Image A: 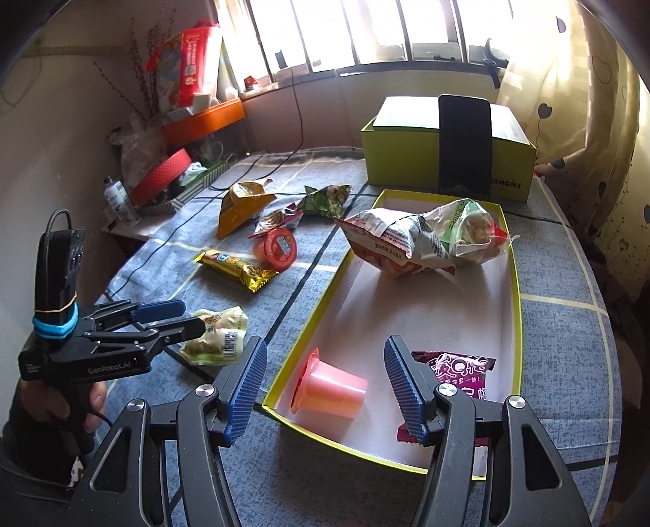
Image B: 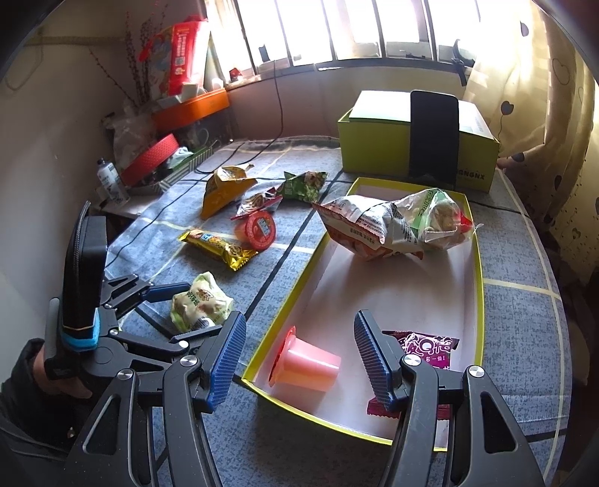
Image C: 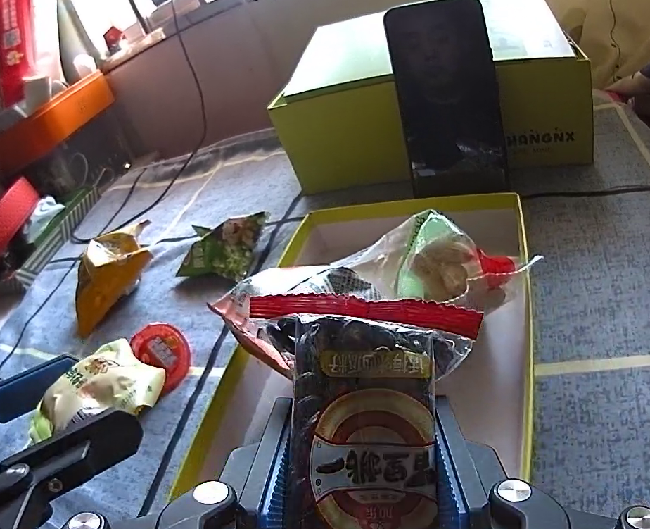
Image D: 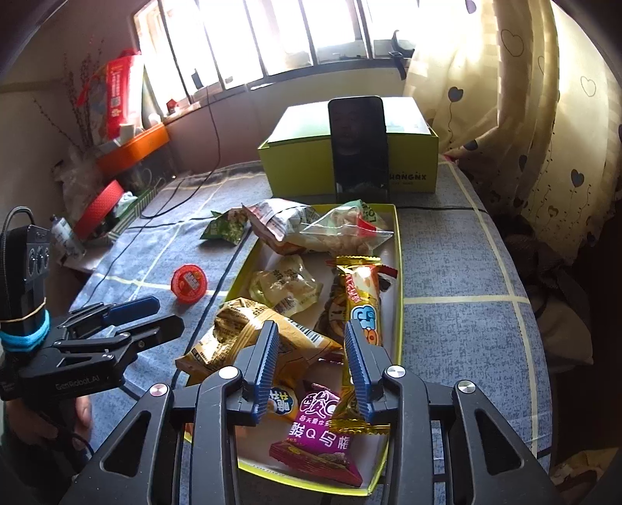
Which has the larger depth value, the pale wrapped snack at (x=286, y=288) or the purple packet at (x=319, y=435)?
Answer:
pale wrapped snack
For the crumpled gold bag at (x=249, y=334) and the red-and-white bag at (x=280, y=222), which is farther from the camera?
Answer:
red-and-white bag
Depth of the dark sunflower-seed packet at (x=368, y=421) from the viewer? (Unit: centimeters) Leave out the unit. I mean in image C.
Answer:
9.6
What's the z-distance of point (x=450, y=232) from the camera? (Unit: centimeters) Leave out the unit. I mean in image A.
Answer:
21.2
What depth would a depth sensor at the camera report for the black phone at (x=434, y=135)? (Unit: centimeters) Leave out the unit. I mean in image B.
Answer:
25.9
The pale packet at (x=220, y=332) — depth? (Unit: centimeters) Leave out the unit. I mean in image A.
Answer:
20.8
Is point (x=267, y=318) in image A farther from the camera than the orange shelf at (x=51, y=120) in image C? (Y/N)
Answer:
N
